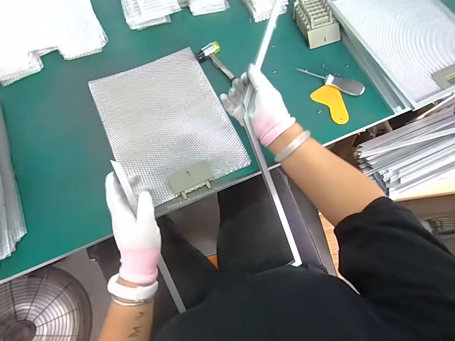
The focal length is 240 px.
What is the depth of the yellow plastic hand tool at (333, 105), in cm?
55.3
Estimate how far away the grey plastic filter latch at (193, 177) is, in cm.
49.2
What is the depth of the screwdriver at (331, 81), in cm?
55.8
